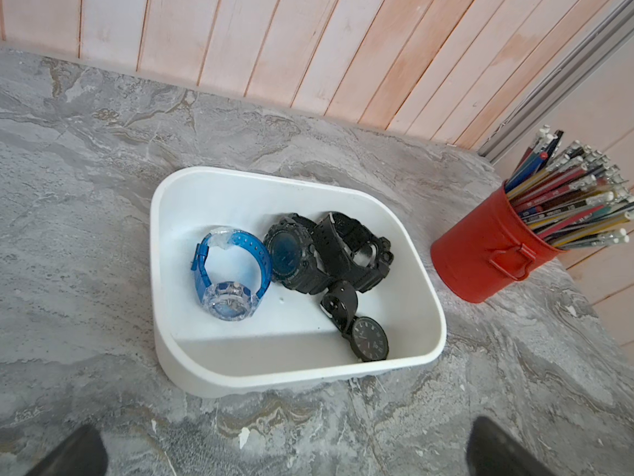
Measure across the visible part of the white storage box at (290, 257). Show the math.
True size ~ 16.4 cm
Endpoints: (280, 177), (306, 384)
Size in pixels = sqrt((306 - 280)**2 + (384 - 177)**2) = 209 px
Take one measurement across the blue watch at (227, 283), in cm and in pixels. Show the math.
True size ~ 7.8 cm
Endpoints: (217, 317), (243, 231)
Size in pixels = sqrt((243 - 217)**2 + (317 - 231)**2) = 90 px
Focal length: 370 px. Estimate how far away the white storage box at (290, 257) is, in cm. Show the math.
Distance = focal length * true size / size in pixels = 370 * 16.4 / 209 = 29.0 cm
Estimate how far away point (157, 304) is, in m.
0.215
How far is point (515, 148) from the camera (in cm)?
71.1
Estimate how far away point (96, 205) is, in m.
0.310
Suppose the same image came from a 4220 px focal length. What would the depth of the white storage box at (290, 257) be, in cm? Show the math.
Distance = focal length * true size / size in pixels = 4220 * 16.4 / 209 = 331.1 cm
